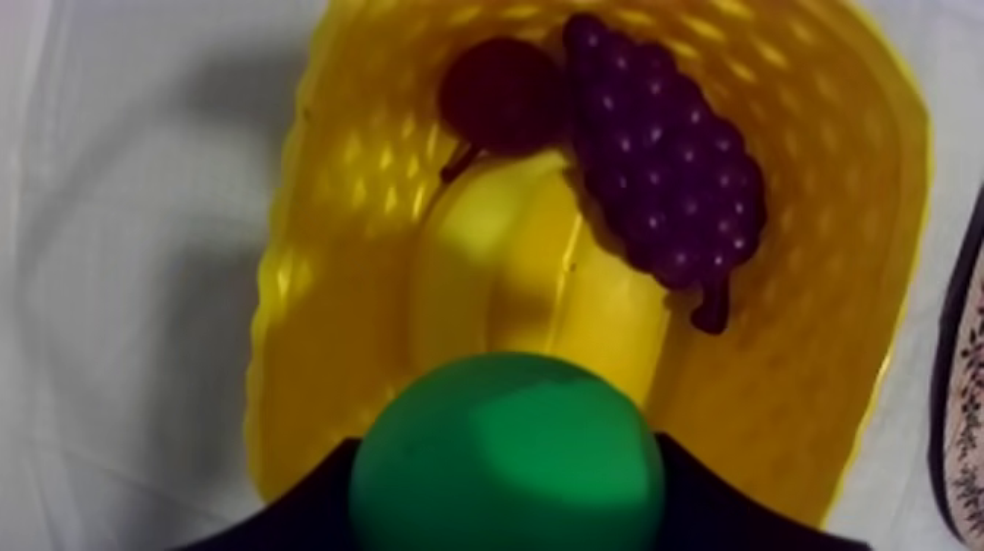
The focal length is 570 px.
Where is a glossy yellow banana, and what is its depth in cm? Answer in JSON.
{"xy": [513, 264], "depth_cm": 23.4}
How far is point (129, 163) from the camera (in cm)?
27.8
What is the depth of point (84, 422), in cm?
31.1
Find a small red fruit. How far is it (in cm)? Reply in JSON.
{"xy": [498, 91], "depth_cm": 21.4}
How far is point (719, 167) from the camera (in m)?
0.20
